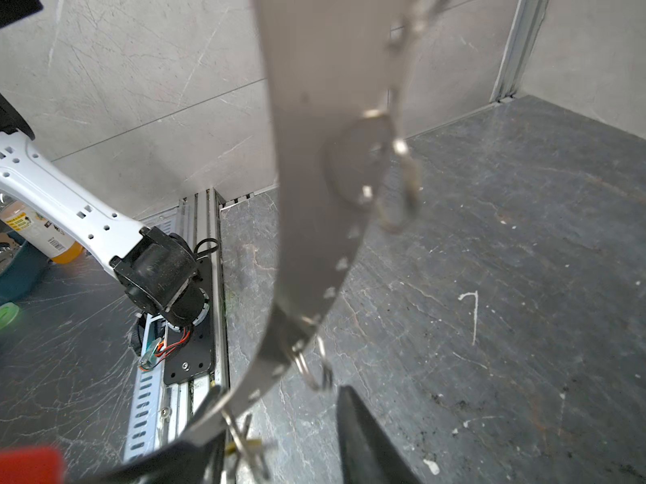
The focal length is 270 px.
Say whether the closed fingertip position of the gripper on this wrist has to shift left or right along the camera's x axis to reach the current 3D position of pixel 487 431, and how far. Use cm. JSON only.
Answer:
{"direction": "right", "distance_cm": 16.9}

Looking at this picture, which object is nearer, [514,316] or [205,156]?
[514,316]

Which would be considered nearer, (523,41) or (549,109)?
(549,109)

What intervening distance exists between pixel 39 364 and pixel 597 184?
898 millimetres

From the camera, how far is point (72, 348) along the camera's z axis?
388 millimetres

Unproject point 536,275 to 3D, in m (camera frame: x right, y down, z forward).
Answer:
(0.260, 0.039, 0.382)

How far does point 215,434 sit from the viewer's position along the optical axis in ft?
0.252

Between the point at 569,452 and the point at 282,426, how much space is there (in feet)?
0.852

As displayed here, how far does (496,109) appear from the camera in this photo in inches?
25.19

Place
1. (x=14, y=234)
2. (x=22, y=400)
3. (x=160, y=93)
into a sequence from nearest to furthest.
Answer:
1. (x=22, y=400)
2. (x=160, y=93)
3. (x=14, y=234)

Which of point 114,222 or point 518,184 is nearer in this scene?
point 114,222

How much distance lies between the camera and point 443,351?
334 millimetres

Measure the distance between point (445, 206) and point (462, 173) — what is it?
0.283 ft

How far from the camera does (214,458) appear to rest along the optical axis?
3.05 inches

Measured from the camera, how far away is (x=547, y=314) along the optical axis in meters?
0.350

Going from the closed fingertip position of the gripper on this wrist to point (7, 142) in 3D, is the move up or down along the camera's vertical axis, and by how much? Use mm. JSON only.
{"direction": "up", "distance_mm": 158}

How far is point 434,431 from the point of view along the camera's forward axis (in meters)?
0.287

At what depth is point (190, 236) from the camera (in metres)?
0.519

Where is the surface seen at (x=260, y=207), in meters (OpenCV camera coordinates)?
(-0.134, -0.067, 0.551)

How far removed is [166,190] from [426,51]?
2.069ft

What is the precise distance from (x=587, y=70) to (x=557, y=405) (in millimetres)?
577

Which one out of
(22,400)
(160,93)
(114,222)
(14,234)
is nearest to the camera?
(114,222)

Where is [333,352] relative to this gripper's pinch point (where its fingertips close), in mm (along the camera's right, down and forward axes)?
(26, 79, 253)

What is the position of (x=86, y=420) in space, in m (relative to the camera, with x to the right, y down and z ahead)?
(-0.314, 0.223, 0.316)

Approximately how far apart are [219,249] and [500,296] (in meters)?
0.426

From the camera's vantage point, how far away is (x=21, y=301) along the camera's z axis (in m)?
0.466

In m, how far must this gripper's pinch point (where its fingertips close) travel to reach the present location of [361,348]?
0.269
